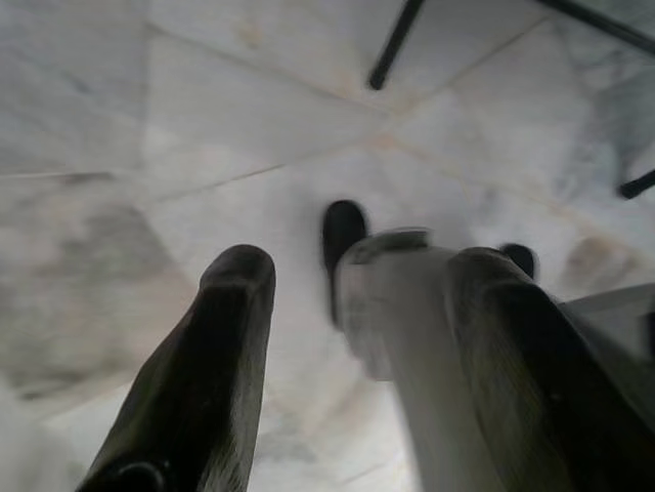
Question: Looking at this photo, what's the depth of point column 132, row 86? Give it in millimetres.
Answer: The camera is separated from point column 132, row 86 by 562 mm.

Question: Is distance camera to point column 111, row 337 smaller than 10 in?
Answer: nope

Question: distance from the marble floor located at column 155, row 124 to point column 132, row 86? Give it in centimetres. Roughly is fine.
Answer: Point column 132, row 86 lies at a distance from the marble floor located at column 155, row 124 of about 6 cm.

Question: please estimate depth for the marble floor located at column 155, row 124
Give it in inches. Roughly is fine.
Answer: The estimated depth of the marble floor located at column 155, row 124 from the camera is 22 in.

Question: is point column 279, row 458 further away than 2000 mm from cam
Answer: nope

